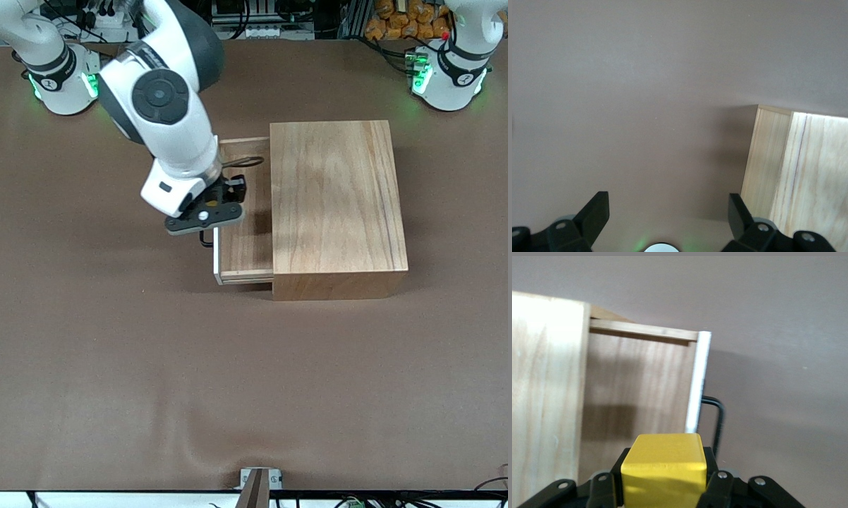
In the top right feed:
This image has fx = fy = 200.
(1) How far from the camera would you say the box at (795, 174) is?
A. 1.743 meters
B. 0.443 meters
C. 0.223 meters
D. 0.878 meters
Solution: B.
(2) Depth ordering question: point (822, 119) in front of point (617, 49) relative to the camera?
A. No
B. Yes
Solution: B.
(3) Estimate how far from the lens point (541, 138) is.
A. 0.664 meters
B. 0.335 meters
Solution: A.
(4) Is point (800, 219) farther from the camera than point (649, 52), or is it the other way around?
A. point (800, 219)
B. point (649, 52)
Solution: B.
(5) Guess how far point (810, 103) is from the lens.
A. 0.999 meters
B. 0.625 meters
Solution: B.
